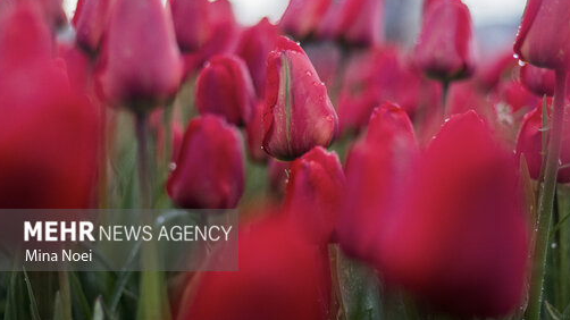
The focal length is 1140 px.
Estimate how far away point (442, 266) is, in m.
0.354
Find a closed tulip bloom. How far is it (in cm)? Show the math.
Position in the image: (460, 225)
Endpoints: (458, 316), (467, 114)
Span in pixels = sqrt((467 - 458)**2 + (316 - 114)**2) = 202 px
Physical span ~ 6.3 cm
Depth = focal length * physical span / span in pixels = 1140 * 6.3 / 202 = 35.6 cm
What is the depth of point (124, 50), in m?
0.378
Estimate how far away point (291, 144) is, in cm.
38.5
